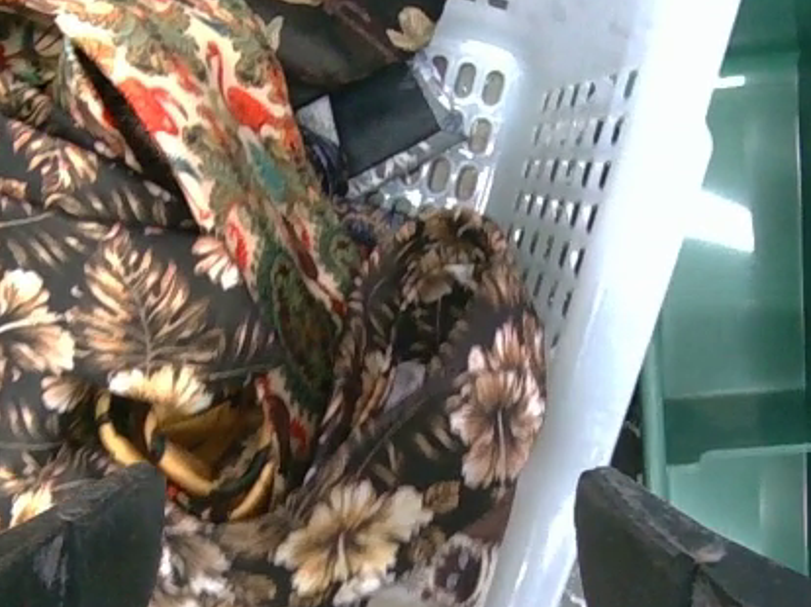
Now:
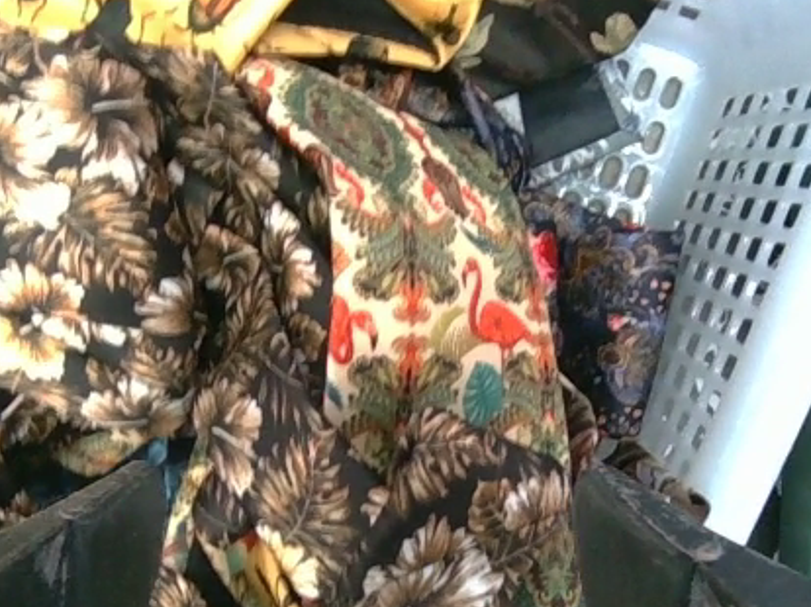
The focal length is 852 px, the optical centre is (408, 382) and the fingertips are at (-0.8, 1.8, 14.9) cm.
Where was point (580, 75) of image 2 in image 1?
[391, 75]
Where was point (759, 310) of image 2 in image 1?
[565, 325]
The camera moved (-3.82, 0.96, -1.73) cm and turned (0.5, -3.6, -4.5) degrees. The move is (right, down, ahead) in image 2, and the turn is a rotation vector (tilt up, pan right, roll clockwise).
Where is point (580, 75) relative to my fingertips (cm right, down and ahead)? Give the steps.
Same point in image 1: (391, 75)
Lens distortion: small
Corrected for the turn = (391, 75) rotated by (-0.5, 3.6, 4.5) degrees = (468, 85)
Disparity in x = 468 - 580 = -112 px
Pixels from centre = 468 - 408 = 60 px
Depth = (focal length * move right - pixels from centre * move ahead) / disparity = (852 * (-3.82) - 60 * (-1.73)) / (-112) = (-3254.64 - (-103.8)) / (-112) = -3150.84 / (-112) = 28.1 cm
Right of the camera = (x - centre x) * depth / focal length = (580 - 408) * 28.1 / 852 = 5.7 cm
Down from the camera = (y - centre y) * depth / focal length = (75 - 382) * 28.1 / 852 = -10.1 cm
From the fingertips = (right, down, depth) - fingertips = (5.7, -10.1, 28.1) - (-0.8, 1.8, 14.9) = (6.5, -11.9, 13.2) cm
Between the fingers? no
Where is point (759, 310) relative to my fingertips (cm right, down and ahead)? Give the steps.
Same point in image 1: (565, 325)
Lens distortion: small
Corrected for the turn = (565, 325) rotated by (-0.5, 3.6, 4.5) degrees = (625, 346)
Disparity in x = 625 - 759 = -134 px
Pixels from centre = 625 - 408 = 217 px
Depth = (focal length * move right - pixels from centre * move ahead) / disparity = (852 * (-3.82) - 217 * (-1.73)) / (-134) = (-3254.64 - (-375.41)) / (-134) = -2879.23 / (-134) = 21.5 cm
Right of the camera = (x - centre x) * depth / focal length = (759 - 408) * 21.5 / 852 = 8.9 cm
Down from the camera = (y - centre y) * depth / focal length = (310 - 382) * 21.5 / 852 = -1.8 cm
From the fingertips = (right, down, depth) - fingertips = (8.9, -1.8, 21.5) - (-0.8, 1.8, 14.9) = (9.7, -3.6, 6.6) cm
Between the fingers? no
